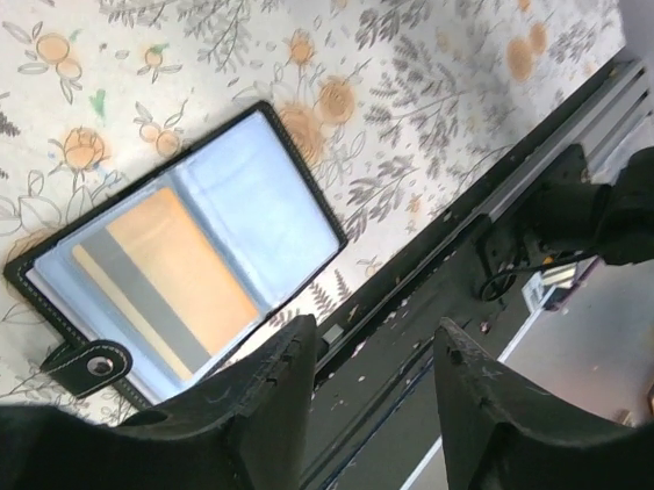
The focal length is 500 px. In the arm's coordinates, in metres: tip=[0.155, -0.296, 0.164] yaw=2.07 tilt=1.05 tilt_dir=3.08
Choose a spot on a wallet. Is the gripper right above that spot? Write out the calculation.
Wallet: pixel (157, 281)
Going straight down, the gripper lands at: (184, 290)
Error right in the image ≈ -0.013 m
Error up in the image ≈ 0.005 m
Image right, in the arm's axes = (cos(yaw), sin(yaw)) = (cos(2.07), sin(2.07)) = (-0.479, 0.878)
Image up, in the arm's axes = (-sin(yaw), cos(yaw)) = (-0.878, -0.479)
Move = error right × image right + error up × image up = -0.013 × (-0.479, 0.878) + 0.005 × (-0.878, -0.479) = (0.002, -0.014) m
Target = tip + move = (0.155, -0.296) + (0.002, -0.014) = (0.157, -0.310) m
Distance to move = √(0.002² + (-0.014)²) = 0.014 m
Lined up (within 0.02 m)? 0.014 < 0.02, so yes
